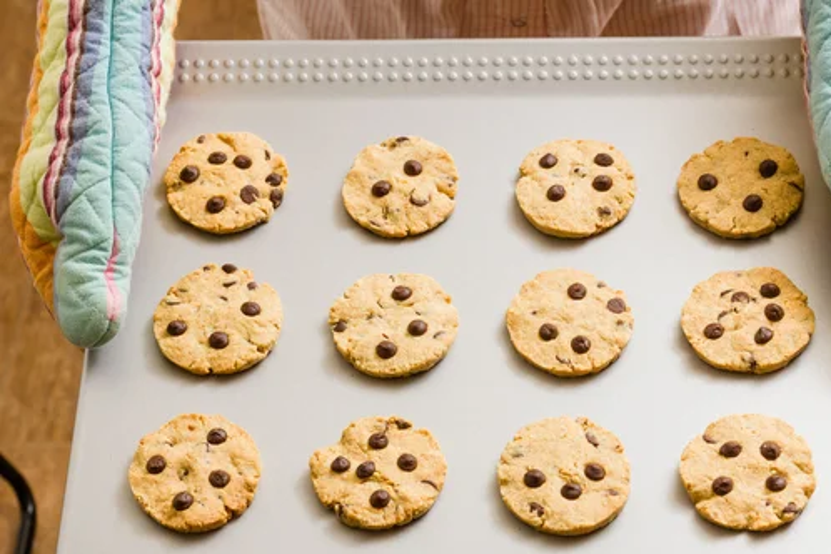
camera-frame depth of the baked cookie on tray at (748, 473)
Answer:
about 84.1 centimeters
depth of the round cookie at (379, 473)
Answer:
about 84.7 centimeters
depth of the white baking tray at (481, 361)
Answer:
about 87.6 centimeters
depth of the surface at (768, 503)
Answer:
about 83.0 centimeters
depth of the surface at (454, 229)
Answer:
about 91.4 centimeters
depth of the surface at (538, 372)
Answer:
about 87.4 centimeters
